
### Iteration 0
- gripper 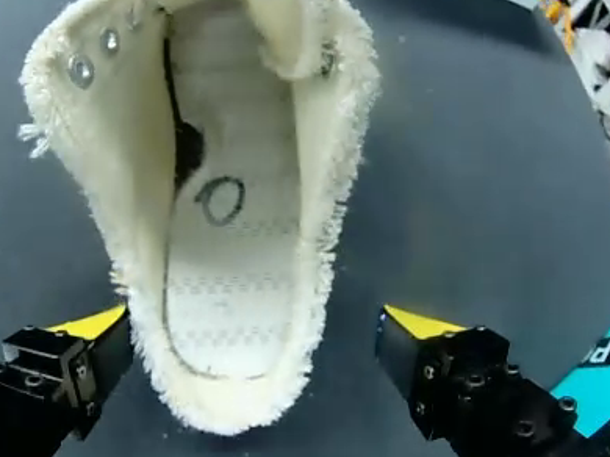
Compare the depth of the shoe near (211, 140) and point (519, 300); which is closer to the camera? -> The shoe near (211, 140).
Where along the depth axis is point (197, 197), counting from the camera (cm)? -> 14.9 cm.
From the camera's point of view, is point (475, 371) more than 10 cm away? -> No.

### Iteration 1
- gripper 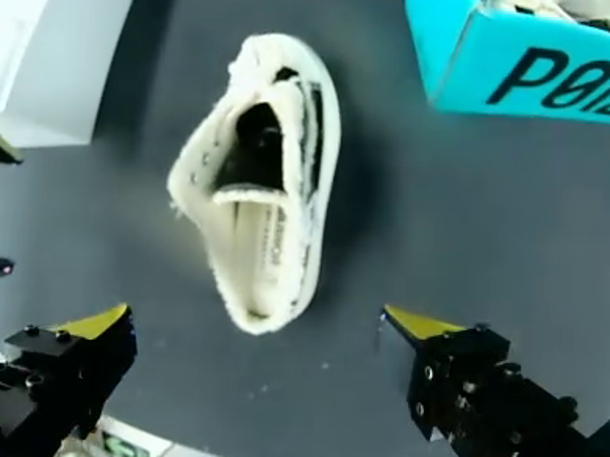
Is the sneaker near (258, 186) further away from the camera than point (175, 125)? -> No.
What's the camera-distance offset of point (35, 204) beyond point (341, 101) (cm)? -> 6.3 cm.

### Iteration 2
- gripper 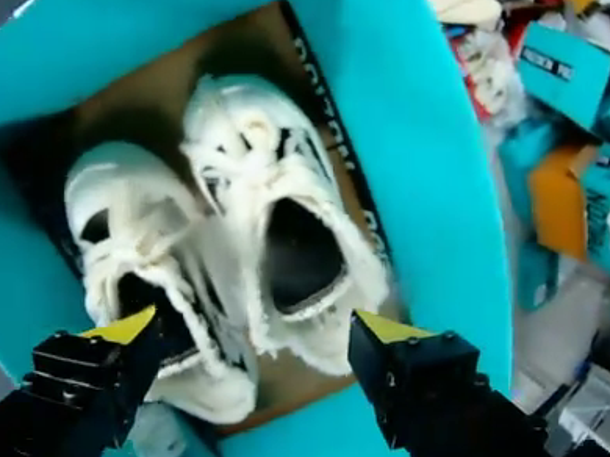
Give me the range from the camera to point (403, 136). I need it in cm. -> 19.3 cm.
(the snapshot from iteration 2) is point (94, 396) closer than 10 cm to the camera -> Yes.
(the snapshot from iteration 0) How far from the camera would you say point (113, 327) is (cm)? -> 8.8 cm.
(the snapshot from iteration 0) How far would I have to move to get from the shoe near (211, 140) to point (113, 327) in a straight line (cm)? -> 10.5 cm.
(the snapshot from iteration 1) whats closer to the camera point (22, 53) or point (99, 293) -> Point (22, 53).
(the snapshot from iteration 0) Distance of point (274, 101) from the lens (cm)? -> 16.9 cm.
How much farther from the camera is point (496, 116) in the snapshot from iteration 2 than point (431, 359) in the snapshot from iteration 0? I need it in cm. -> 98.9 cm.
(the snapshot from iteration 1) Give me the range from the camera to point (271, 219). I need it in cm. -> 27.9 cm.
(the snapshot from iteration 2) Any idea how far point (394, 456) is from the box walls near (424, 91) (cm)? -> 28.9 cm.
